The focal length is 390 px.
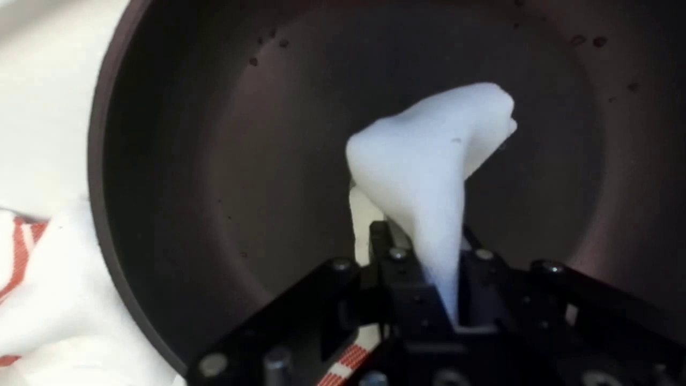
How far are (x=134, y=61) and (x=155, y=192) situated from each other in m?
0.076

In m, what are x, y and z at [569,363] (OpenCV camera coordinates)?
(0.044, 0.033, 0.077)

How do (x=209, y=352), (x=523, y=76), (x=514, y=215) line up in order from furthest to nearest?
(x=514, y=215)
(x=523, y=76)
(x=209, y=352)

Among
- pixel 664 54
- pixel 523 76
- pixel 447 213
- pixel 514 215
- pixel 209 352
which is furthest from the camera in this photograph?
pixel 514 215

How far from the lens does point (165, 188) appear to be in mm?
231

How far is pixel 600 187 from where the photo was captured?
22.5 centimetres

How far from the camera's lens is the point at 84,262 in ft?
0.726

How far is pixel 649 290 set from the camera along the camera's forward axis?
21.1cm

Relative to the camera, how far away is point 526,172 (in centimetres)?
23.2

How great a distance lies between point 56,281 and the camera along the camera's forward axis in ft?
0.724

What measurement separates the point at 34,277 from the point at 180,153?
10.7 centimetres

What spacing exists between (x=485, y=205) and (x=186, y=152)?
0.182m

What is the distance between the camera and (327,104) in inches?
8.74

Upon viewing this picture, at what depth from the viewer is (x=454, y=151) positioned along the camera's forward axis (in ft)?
0.480

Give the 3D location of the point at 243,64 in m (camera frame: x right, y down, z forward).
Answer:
(-0.055, -0.071, 0.215)

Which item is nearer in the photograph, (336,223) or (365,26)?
(365,26)

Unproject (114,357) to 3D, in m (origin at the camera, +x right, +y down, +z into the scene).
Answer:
(-0.148, 0.106, 0.255)

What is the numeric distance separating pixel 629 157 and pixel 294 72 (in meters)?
0.186

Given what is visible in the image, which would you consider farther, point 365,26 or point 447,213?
point 365,26

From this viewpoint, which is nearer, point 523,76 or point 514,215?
point 523,76

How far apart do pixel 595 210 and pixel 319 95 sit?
6.82 inches

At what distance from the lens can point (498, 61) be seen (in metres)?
0.210

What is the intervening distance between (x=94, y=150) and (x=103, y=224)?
0.038m
